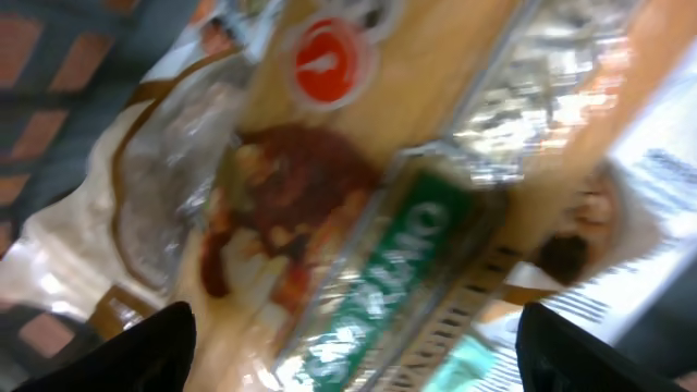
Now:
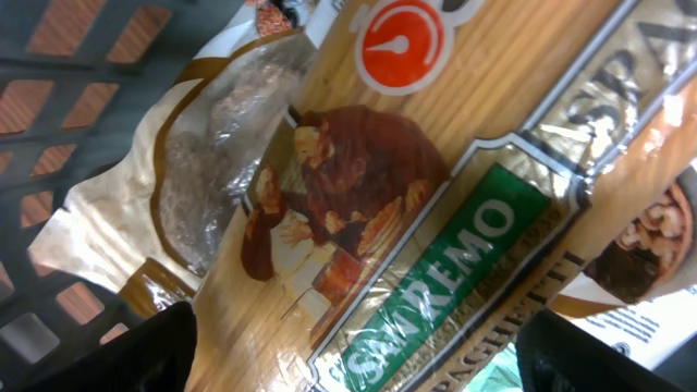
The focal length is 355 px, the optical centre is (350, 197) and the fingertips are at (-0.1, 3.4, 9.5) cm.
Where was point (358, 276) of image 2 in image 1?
[309, 285]
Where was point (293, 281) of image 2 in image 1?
[249, 296]
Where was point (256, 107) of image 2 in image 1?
[206, 126]
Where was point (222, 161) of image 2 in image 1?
[177, 181]
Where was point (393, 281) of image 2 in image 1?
[342, 286]
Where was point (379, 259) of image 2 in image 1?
[326, 267]
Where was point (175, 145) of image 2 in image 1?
[131, 168]
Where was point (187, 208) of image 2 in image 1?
[147, 230]
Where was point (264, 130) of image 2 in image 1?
[214, 148]
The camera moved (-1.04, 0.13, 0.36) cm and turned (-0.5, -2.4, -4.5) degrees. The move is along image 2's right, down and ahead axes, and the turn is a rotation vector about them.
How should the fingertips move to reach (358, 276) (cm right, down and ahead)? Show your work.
In image 1: (309, 285)
Lens distortion: small
With the camera's turn undone = (309, 285) rotated by (0.5, 2.4, 4.5) degrees = (317, 278)
Shift in x = 317 - 358 = -41 px
Pixels from centre = 317 - 350 = -33 px
Depth = (focal length · move right - pixels from centre · move ahead) / shift = (355 · (-1.04) - (-33) · 0.36) / (-41) = (-369.2 - (-11.88)) / (-41) = -357.32 / (-41) = 8.7 cm
Right of the camera = (x - centre x) · depth / focal length = (358 - 350) · 8.7 / 355 = 0.2 cm
Down from the camera = (y - centre y) · depth / focal length = (276 - 197) · 8.7 / 355 = 1.9 cm
From the fingertips = (right, down, depth) - fingertips = (0.2, 1.9, 8.7) - (-0.1, 3.4, 9.5) = (0.3, -1.5, -0.8) cm
Between the fingers? maybe
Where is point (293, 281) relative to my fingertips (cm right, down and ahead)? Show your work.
In image 1: (249, 296)
Lens distortion: small
With the camera's turn undone = (249, 296) rotated by (0.5, 2.4, 4.5) degrees = (258, 284)
Shift in x = 258 - 293 = -35 px
Pixels from centre = 258 - 350 = -92 px
Depth = (focal length · move right - pixels from centre · move ahead) / shift = (355 · (-1.04) - (-92) · 0.36) / (-35) = (-369.2 - (-33.12)) / (-35) = -336.08 / (-35) = 9.6 cm
Right of the camera = (x - centre x) · depth / focal length = (293 - 350) · 9.6 / 355 = -1.5 cm
Down from the camera = (y - centre y) · depth / focal length = (281 - 197) · 9.6 / 355 = 2.3 cm
From the fingertips = (right, down, depth) - fingertips = (-1.5, 2.3, 9.6) - (-0.1, 3.4, 9.5) = (-1.4, -1.1, 0.1) cm
Between the fingers? maybe
